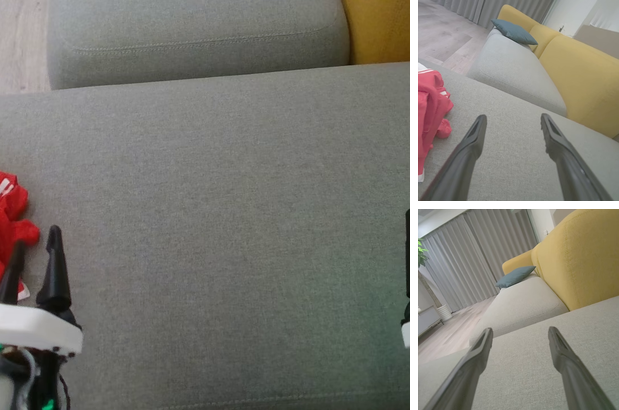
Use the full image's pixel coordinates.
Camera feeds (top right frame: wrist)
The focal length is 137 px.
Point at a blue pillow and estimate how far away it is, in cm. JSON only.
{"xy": [514, 32], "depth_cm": 155.4}
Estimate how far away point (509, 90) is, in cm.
63.5
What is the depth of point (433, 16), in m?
2.019
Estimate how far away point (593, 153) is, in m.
0.413
